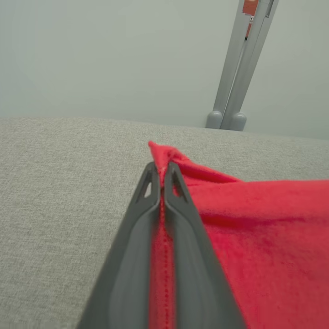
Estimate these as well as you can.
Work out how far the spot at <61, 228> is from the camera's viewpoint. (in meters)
Roughly 0.169 m.

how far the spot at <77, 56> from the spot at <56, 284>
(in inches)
It comes to 20.6 in.

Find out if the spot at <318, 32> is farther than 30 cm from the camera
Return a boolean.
True

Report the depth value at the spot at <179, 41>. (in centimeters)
Maybe 48.2 cm.

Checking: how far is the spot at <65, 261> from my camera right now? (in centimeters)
The spot at <65, 261> sits about 15.2 cm away.

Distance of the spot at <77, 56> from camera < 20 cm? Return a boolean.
False

